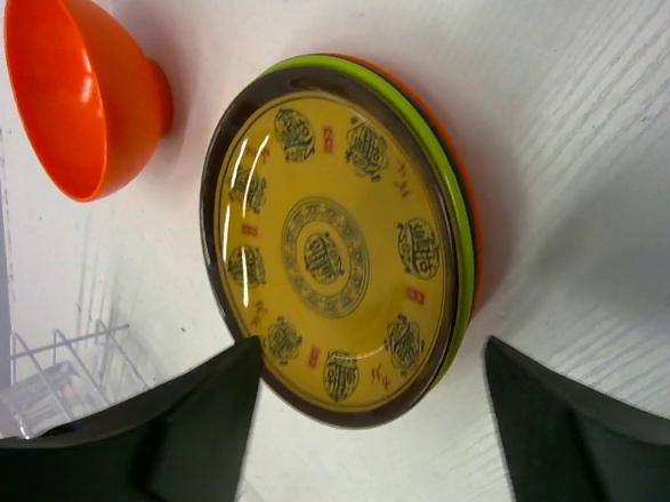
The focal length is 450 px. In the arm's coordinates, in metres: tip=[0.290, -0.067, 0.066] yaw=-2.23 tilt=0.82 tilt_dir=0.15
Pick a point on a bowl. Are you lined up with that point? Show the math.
Bowl: pixel (80, 96)
Where the gripper would land if lowered straight down: (417, 307)
Offset right in the image ≈ -0.242 m
Offset up in the image ≈ 0.082 m
Image right, in the arm's axes = (cos(yaw), sin(yaw)) = (cos(-2.23), sin(-2.23)) = (-0.612, -0.790)
Image up, in the arm's axes = (-sin(yaw), cos(yaw)) = (0.790, -0.612)
Move = offset right × image right + offset up × image up = -0.242 × (-0.612, -0.790) + 0.082 × (0.790, -0.612) = (0.213, 0.141) m
Goal = tip + move = (0.290, -0.067) + (0.213, 0.141) = (0.503, 0.074) m
Distance to move = √(0.213² + 0.141²) = 0.255 m
Lined up (within 0.02 m)? 0.255 ≥ 0.02, so no
